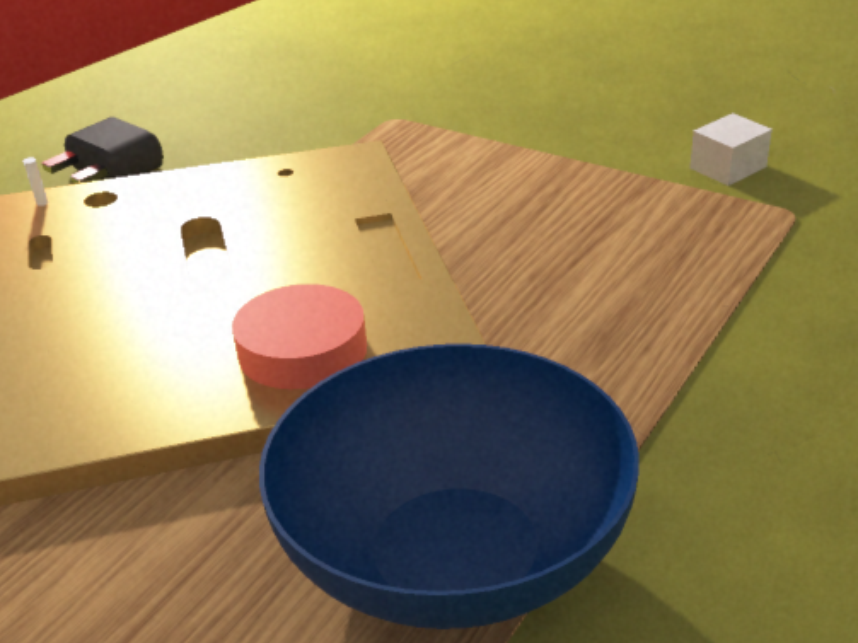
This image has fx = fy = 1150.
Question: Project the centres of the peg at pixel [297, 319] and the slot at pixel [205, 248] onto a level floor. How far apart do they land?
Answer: about 8.8 centimetres

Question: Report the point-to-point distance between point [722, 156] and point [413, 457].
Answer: about 24.5 centimetres

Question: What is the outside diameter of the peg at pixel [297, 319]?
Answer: about 4.7 centimetres

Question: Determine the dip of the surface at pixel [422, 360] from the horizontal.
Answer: about 85 deg

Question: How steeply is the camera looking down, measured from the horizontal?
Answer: about 34 deg

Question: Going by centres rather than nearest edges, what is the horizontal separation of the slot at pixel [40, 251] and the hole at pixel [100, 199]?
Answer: about 4.6 centimetres

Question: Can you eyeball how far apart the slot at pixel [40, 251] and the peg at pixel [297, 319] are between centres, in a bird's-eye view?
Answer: about 13.7 centimetres

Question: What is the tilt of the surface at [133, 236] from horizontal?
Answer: about 0 deg

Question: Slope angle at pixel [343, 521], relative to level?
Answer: about 36 deg

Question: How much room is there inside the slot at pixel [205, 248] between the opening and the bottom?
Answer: about 0.8 centimetres

